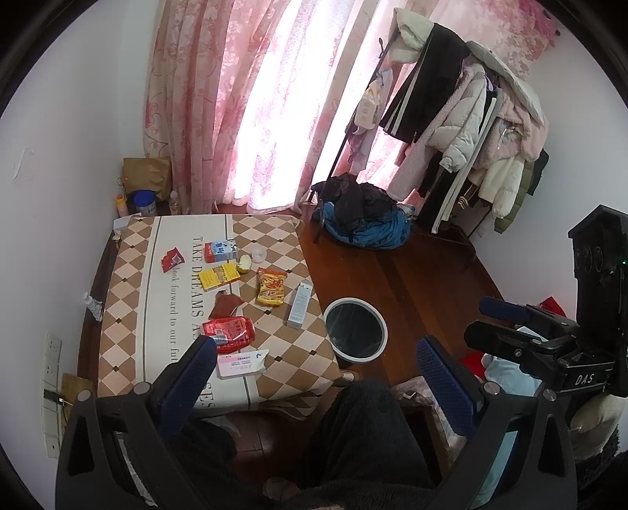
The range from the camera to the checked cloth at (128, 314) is 45.1 centimetres.
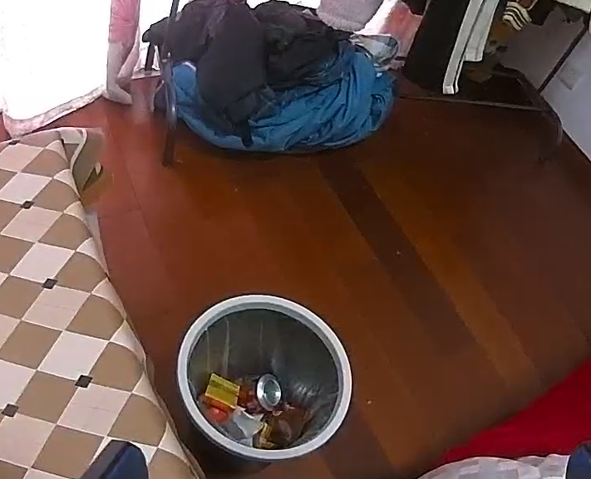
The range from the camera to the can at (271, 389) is 86.7 centimetres.
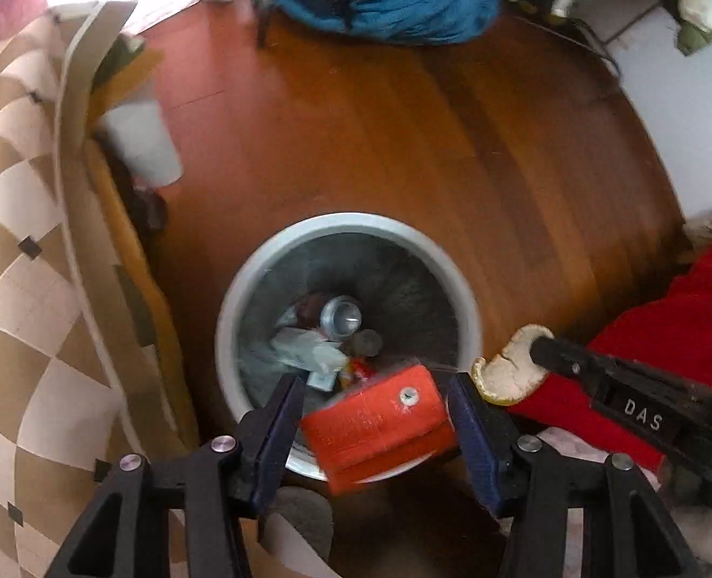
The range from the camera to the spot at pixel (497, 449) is 7.4 centimetres.
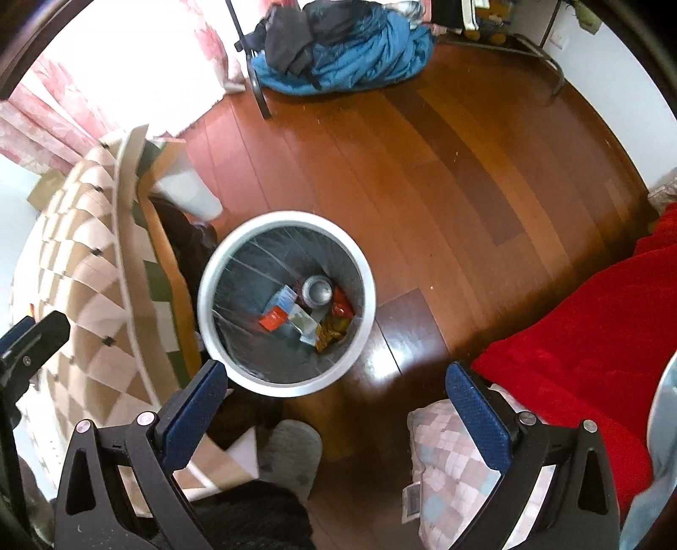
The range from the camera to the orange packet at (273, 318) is 48.8 centimetres.
